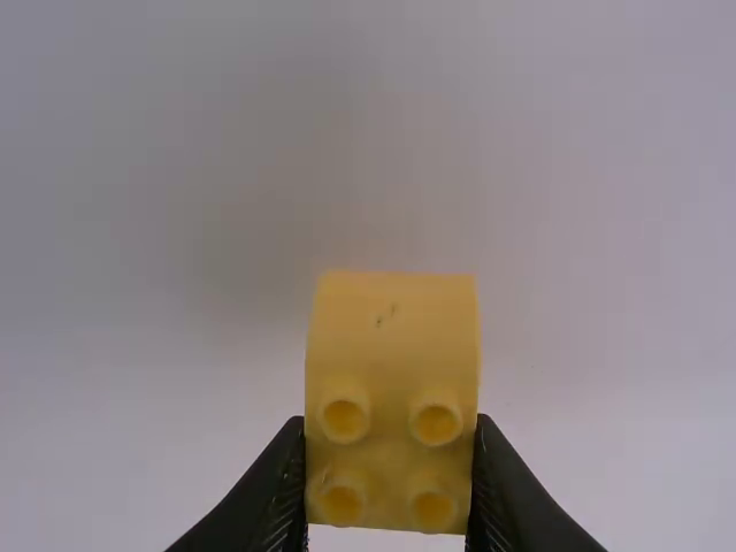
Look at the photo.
[request] Depth of the yellow block at (x=393, y=346) from the viewer?
A. 3.3 inches
B. 4.7 inches
[reply] A
[request] Point (x=147, y=522): less than 3 inches from camera?
A. No
B. Yes
[reply] A
[request] For this image, determine the depth of point (x=421, y=238).
A. 2.7 inches
B. 1.4 inches
C. 0.8 inches
D. 5.1 inches
[reply] D
[request] Tell which is farther away: point (x=422, y=505) or point (x=124, y=299).
A. point (x=124, y=299)
B. point (x=422, y=505)
[reply] A
[request] Answer this for the image: point (x=672, y=177) closer to the camera than point (x=644, y=485)?
A. Yes
B. No
[reply] A
